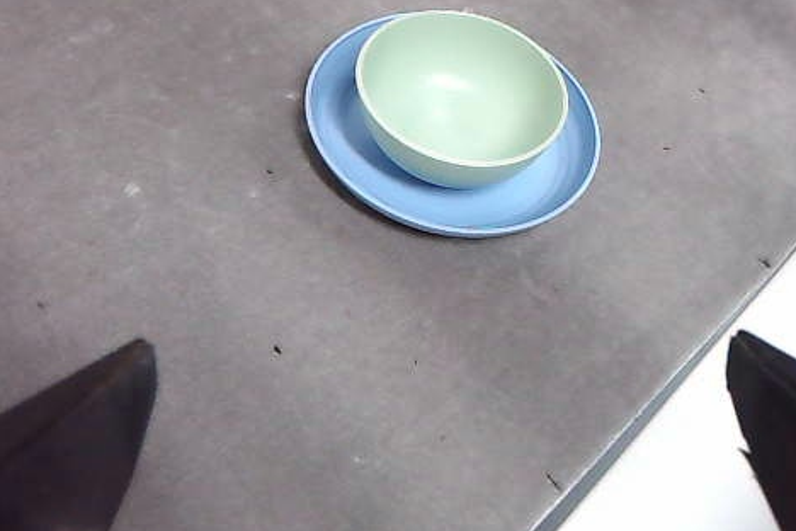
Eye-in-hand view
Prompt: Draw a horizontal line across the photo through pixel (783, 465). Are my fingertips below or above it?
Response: above

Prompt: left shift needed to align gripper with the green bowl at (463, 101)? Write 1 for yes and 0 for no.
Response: 0

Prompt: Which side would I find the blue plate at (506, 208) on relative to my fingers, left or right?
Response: right

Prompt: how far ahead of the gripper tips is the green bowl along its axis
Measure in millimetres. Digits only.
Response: 415

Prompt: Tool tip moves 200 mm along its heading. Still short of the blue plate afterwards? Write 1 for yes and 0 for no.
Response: 1

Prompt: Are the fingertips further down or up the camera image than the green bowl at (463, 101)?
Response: down

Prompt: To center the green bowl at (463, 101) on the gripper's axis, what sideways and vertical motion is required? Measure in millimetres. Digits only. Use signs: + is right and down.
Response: [12, 71]

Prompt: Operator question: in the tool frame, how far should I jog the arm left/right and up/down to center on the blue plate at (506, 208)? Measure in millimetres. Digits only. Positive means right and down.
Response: [38, 122]

